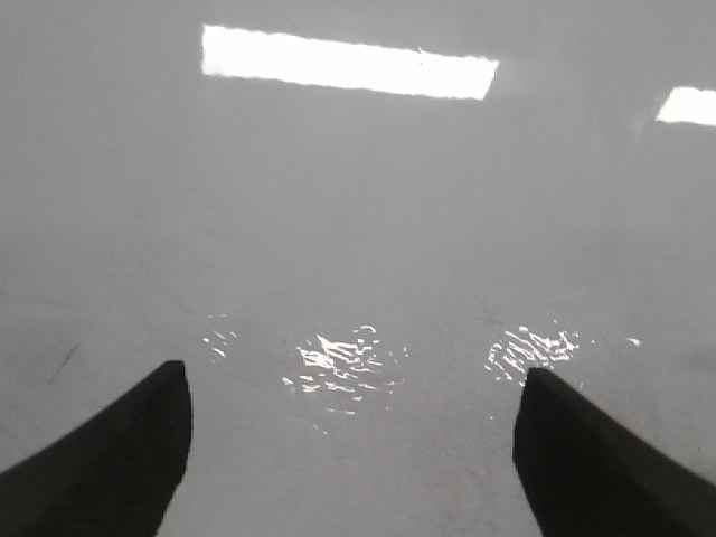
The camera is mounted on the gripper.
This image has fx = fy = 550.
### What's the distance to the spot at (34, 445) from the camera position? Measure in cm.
21.7 cm

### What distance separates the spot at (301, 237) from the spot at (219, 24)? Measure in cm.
10.4 cm

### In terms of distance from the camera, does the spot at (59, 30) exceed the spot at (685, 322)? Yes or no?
no

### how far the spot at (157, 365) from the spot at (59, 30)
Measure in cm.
14.5 cm

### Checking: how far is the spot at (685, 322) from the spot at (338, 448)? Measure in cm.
20.7 cm

